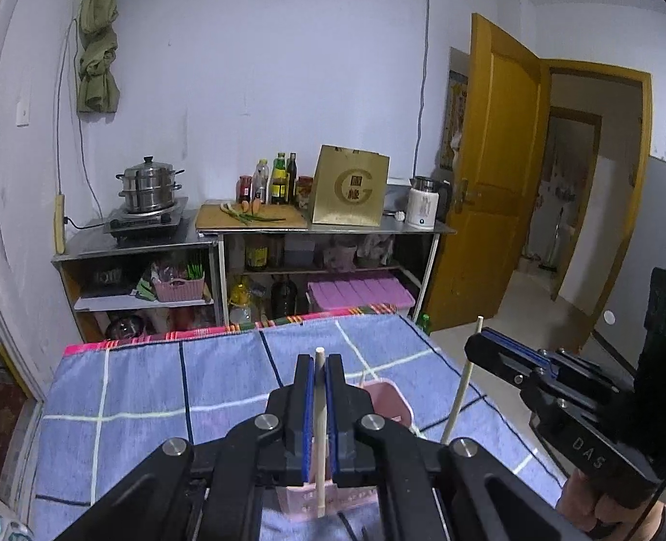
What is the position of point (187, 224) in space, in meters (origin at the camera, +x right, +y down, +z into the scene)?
(-0.613, -0.201, 1.151)

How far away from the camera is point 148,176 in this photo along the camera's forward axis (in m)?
0.986

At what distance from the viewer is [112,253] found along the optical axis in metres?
0.902

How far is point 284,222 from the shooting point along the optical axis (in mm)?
1184

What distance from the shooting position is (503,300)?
234.7 cm

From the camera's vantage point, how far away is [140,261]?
1.114 metres

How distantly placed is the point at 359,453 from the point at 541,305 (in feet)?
10.137

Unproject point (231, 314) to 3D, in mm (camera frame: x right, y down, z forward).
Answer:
(-493, 212, 1387)

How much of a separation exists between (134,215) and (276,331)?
85.2 cm

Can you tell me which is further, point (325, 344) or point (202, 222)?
point (202, 222)

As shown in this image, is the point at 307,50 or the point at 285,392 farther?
the point at 307,50

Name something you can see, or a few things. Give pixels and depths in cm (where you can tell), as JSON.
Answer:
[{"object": "pale wooden chopstick", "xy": [319, 436]}, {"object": "blue checked tablecloth", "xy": [141, 398], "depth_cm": 37.9}, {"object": "pink utensil caddy", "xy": [385, 395], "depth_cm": 32.5}]

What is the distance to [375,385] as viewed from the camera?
1.065 feet

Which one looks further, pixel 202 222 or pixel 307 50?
pixel 307 50

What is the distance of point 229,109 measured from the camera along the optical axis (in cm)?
125.4

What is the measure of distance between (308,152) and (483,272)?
1311mm

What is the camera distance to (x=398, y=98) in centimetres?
147.8

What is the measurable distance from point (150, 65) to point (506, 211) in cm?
216.3
